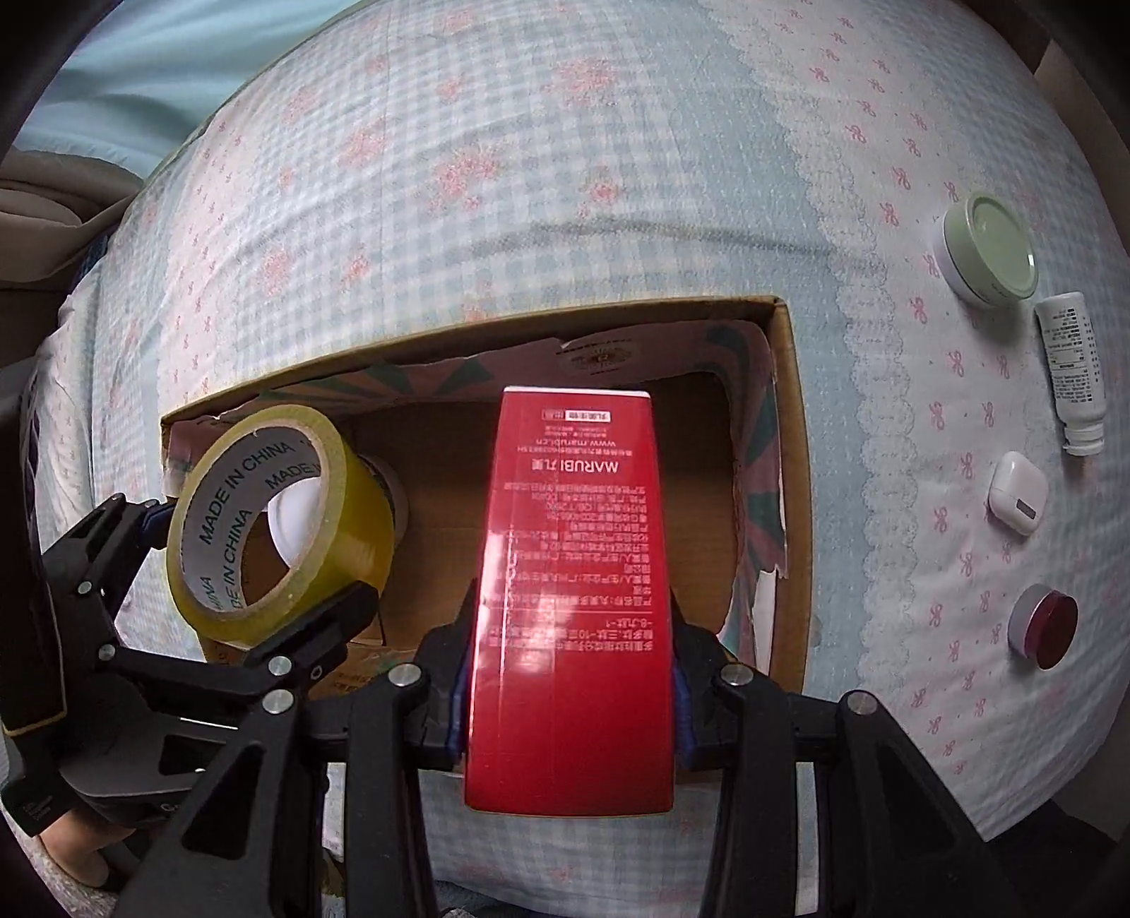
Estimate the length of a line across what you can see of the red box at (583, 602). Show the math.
True size ≈ 4.0 cm
Opposite edges: (479, 599), (669, 606)
Size in the image = √((669 - 479)² + (606 - 599)²) = 190 px
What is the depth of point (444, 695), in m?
0.073
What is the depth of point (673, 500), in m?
0.210
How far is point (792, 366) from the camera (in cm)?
10.5
